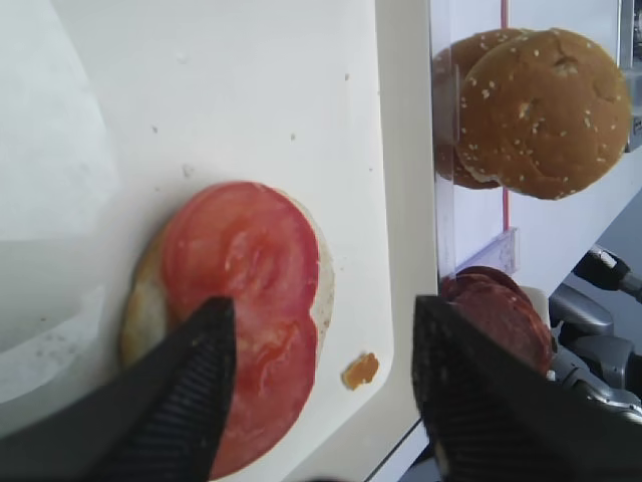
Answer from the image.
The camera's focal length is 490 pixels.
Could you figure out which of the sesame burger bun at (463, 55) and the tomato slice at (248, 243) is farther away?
the sesame burger bun
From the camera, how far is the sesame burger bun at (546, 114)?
23.2 cm
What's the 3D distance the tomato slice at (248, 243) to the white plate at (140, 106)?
5.1 cm
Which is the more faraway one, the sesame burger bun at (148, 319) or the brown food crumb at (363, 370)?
the brown food crumb
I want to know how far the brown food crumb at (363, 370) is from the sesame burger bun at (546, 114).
15.1 cm
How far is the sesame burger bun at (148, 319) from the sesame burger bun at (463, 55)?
19.8 cm
